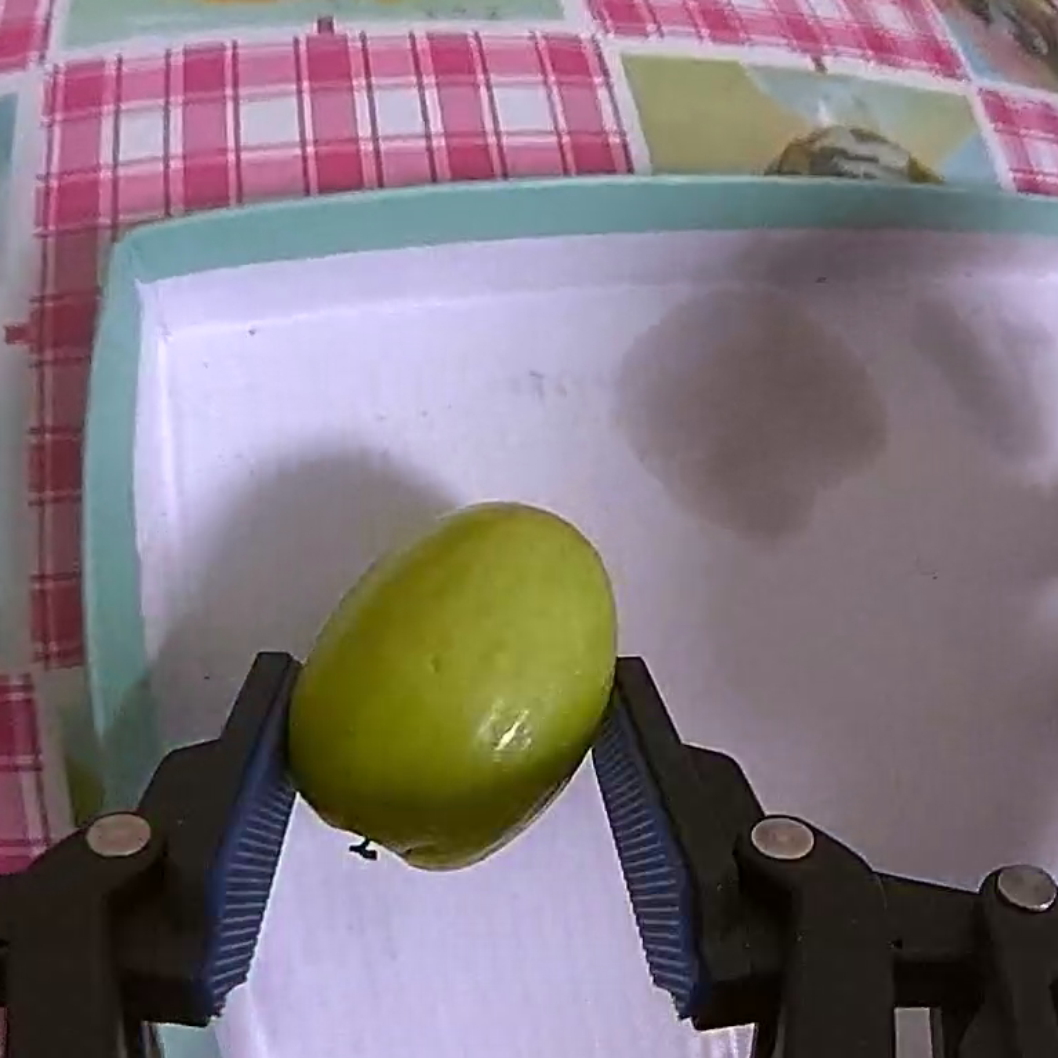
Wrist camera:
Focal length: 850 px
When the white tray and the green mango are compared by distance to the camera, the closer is the green mango.
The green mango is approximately 3.6 centimeters in width.
